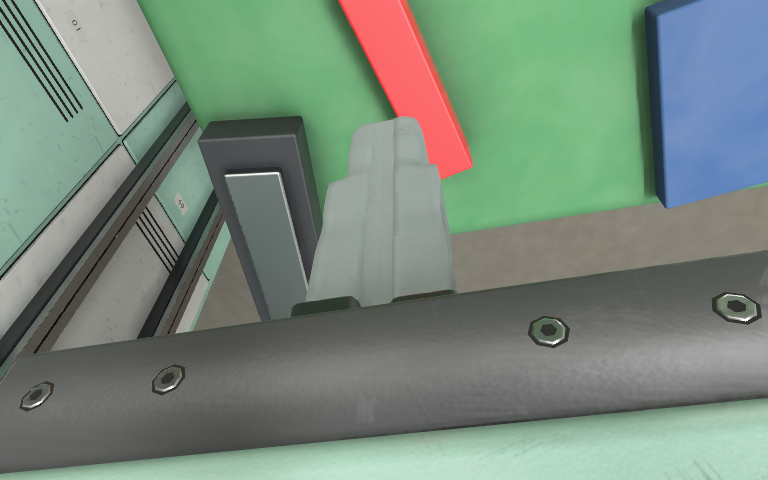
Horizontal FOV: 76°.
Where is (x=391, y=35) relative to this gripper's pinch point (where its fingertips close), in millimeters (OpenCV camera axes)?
(1, -75, 96)

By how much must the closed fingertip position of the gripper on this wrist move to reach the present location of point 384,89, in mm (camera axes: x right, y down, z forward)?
(-2, -53, 115)

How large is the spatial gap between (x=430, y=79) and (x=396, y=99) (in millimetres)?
21

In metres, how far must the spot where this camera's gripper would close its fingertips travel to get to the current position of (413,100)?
0.128

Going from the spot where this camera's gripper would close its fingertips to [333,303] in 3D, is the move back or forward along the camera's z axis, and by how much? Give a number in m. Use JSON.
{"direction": "back", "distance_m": 0.066}

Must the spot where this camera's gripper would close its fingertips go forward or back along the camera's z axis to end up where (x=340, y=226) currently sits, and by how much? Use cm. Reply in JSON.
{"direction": "back", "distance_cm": 4.3}

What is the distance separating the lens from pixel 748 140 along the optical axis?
0.290m

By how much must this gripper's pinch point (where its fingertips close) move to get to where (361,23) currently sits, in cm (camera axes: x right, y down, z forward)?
(-1.3, -7.9, 9.3)

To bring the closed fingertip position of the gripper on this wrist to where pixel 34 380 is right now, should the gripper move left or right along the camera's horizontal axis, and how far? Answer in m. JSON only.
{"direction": "left", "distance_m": 0.054}

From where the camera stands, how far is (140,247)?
0.640 meters

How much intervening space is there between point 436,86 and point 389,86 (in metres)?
0.025

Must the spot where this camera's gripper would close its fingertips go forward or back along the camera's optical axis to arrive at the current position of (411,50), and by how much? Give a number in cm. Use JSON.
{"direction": "forward", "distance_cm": 10.1}

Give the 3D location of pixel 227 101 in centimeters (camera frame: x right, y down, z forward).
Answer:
(-9.6, -8.5, 30.1)

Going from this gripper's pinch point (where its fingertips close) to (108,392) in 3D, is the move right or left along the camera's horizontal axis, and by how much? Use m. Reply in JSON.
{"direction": "left", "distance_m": 0.040}

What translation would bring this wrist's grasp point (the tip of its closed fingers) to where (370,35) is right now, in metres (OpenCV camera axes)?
(-0.009, -0.075, 0.097)

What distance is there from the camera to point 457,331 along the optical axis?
0.062 m

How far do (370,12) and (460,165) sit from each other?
0.100 m

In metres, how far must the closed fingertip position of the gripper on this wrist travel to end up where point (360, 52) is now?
0.153

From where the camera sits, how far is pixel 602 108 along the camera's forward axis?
298mm

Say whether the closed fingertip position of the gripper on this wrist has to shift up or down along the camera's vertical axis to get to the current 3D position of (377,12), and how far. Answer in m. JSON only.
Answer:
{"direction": "up", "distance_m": 0.083}
